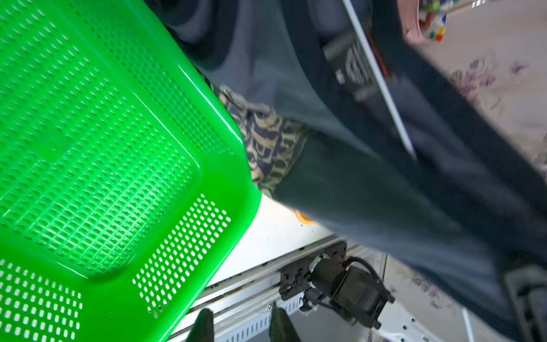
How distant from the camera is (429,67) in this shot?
0.492 ft

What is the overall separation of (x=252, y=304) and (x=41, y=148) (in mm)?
396

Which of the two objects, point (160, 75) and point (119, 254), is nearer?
point (160, 75)

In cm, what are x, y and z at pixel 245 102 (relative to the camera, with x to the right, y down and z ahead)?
(-2.6, -5.6, 22.0)

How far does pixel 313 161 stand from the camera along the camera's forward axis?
0.688 ft

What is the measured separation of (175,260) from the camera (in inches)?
11.37

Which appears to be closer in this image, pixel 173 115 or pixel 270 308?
pixel 173 115

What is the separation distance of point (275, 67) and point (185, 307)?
9.38 inches

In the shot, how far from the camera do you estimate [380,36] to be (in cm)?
15.8

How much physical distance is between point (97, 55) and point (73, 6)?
43 millimetres

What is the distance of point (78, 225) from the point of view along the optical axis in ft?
0.840

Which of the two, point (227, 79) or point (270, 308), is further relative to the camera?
point (270, 308)

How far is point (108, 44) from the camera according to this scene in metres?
0.228

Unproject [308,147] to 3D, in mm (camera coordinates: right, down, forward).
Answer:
(27, -18, 211)

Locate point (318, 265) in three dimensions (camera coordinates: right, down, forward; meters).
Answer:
(0.090, 0.185, 0.533)

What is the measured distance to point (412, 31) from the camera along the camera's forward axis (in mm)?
419

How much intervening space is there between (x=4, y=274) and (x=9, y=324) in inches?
1.95

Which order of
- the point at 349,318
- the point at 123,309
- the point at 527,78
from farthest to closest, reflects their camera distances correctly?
1. the point at 527,78
2. the point at 349,318
3. the point at 123,309

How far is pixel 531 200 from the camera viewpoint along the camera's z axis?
0.477 ft

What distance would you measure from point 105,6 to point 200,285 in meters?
0.257

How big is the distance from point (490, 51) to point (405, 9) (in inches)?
11.65

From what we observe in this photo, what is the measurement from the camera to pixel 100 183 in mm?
263

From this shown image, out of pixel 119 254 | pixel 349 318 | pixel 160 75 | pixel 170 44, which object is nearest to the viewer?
pixel 170 44
